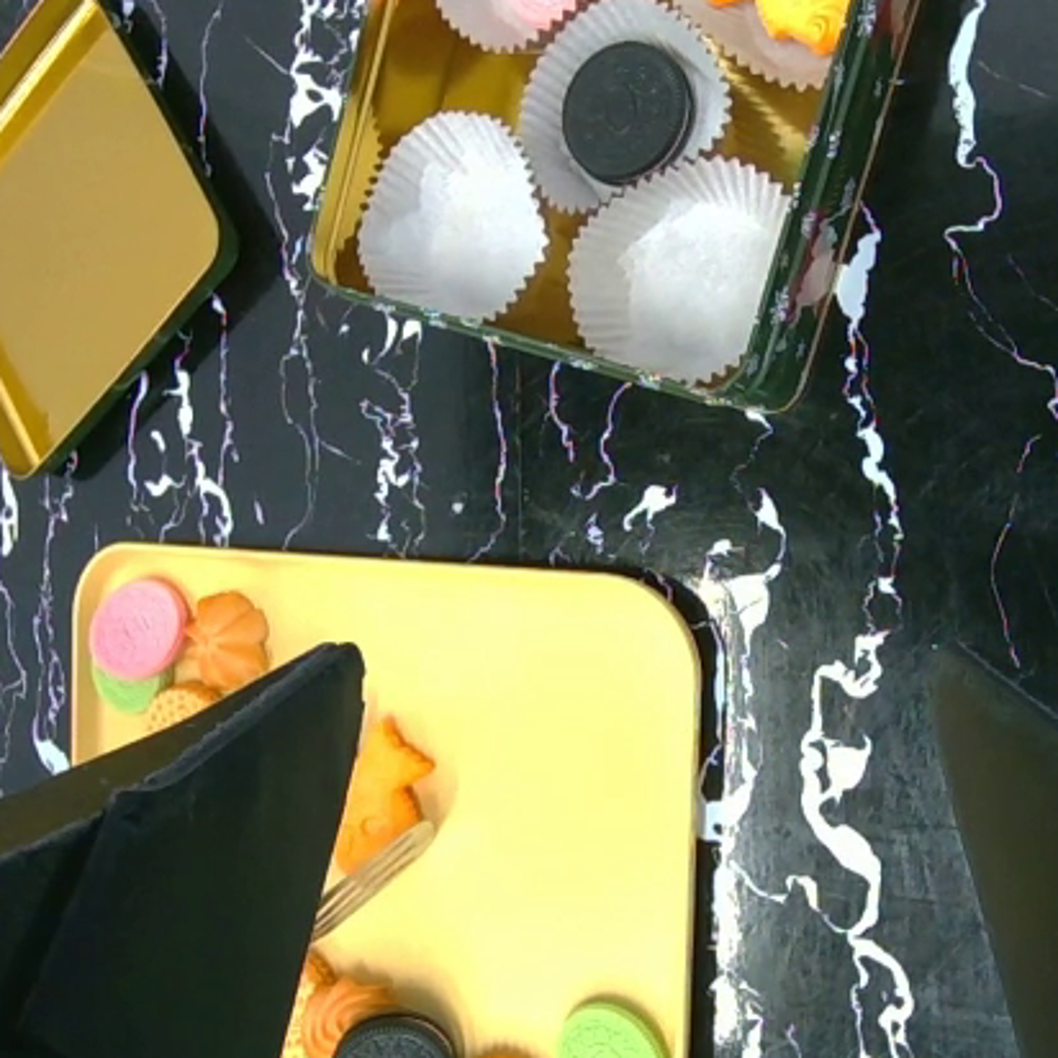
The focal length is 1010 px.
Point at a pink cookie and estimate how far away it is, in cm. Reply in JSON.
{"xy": [139, 627], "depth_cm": 43.7}
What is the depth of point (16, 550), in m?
0.50
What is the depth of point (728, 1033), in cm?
34.5
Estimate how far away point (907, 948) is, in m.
0.32
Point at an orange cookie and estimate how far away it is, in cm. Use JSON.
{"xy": [229, 627], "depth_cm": 42.1}
